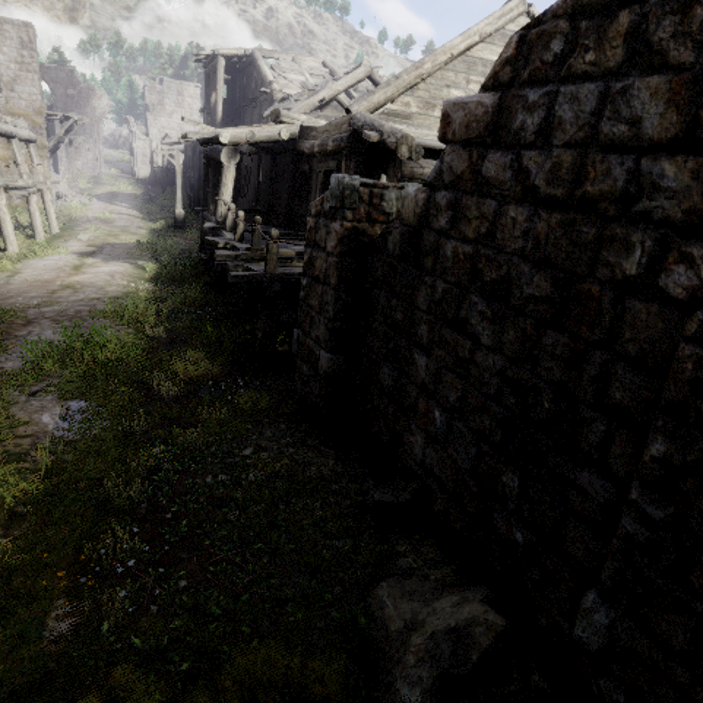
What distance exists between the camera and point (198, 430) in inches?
254

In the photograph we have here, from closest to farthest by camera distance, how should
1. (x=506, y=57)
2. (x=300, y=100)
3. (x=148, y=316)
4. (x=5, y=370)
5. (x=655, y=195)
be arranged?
(x=655, y=195) < (x=506, y=57) < (x=5, y=370) < (x=148, y=316) < (x=300, y=100)

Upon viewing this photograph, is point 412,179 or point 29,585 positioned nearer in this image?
point 29,585

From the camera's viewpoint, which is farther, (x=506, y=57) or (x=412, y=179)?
(x=412, y=179)

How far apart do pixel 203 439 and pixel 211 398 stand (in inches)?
50.4

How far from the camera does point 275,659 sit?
3.48 metres

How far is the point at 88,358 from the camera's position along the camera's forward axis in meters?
8.12

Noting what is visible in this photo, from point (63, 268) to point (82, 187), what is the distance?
35.1m

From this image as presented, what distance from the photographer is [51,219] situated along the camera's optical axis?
24541 mm

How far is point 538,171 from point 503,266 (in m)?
0.77

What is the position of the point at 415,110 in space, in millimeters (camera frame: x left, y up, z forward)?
(-1563, 5903, 11381)

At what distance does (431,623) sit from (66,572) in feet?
10.4

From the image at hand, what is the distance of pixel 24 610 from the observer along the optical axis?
3.69 m

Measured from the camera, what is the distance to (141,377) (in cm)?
798

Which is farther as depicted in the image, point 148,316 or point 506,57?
point 148,316

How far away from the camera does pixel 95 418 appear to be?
645 centimetres

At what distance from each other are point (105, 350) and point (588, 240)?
26.2 ft

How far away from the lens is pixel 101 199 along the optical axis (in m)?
38.5

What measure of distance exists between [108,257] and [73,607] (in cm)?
1758

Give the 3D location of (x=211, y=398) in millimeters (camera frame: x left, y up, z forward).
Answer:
(2284, -751, 7568)

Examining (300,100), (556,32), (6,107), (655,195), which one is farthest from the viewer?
(6,107)

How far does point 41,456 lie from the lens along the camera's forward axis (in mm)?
5532

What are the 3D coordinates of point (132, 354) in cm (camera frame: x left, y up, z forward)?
(403, -4, 851)
